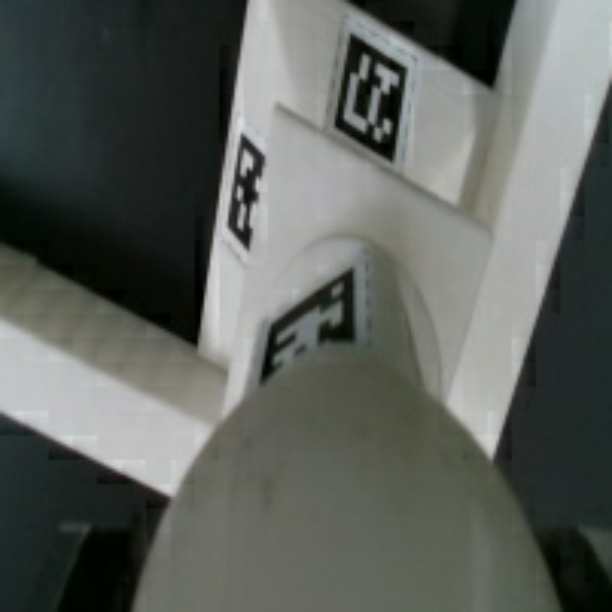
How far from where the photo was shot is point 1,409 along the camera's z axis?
16.8 centimetres

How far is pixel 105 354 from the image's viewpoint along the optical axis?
0.555ft

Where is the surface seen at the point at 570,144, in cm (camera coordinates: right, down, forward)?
(7.9, -2.7, 14.5)

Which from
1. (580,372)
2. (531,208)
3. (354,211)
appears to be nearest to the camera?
(354,211)

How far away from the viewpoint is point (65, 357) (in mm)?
163

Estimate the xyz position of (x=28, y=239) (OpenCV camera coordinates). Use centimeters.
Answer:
(-10.8, -1.5, 18.6)

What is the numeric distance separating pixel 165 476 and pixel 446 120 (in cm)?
11.8

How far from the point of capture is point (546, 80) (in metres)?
0.142

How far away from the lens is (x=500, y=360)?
0.529ft

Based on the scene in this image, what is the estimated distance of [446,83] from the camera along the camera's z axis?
0.523 ft

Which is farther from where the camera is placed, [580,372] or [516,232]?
[580,372]

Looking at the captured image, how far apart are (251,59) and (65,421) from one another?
3.76 inches

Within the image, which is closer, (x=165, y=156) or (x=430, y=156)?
(x=430, y=156)

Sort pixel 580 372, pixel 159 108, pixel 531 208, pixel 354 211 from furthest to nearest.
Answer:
1. pixel 580 372
2. pixel 159 108
3. pixel 531 208
4. pixel 354 211

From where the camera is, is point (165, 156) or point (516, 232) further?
point (165, 156)

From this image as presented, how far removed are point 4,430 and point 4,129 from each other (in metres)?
0.075

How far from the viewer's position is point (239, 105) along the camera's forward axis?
16.3 centimetres

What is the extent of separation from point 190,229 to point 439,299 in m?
0.102

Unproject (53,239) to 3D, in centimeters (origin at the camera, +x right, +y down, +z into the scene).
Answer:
(-9.8, -1.5, 18.6)

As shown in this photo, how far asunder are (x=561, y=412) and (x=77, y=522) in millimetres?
209

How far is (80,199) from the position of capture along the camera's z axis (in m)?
0.182

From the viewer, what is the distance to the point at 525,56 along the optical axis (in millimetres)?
153

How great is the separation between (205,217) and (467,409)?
0.103m
